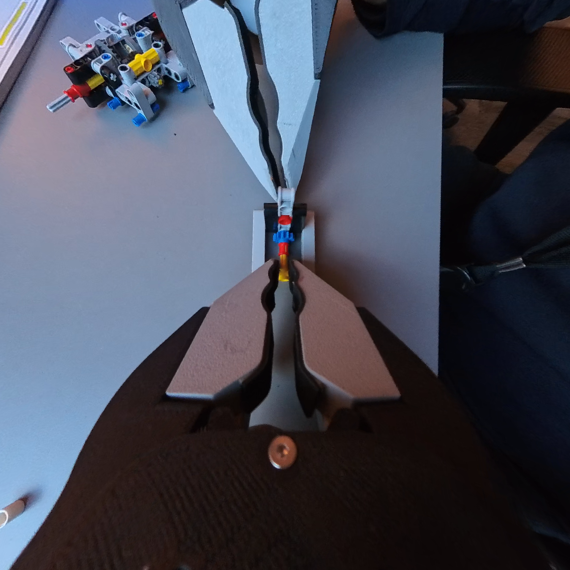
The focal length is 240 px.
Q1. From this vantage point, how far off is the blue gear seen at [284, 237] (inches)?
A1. 5.8in.

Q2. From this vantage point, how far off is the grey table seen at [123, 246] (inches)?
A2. 6.3in.

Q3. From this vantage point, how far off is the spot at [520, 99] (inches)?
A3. 10.2in.

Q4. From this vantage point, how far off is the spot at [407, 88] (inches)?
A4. 8.1in.

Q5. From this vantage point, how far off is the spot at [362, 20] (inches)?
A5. 8.8in.

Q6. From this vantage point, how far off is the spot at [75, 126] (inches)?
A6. 7.2in.

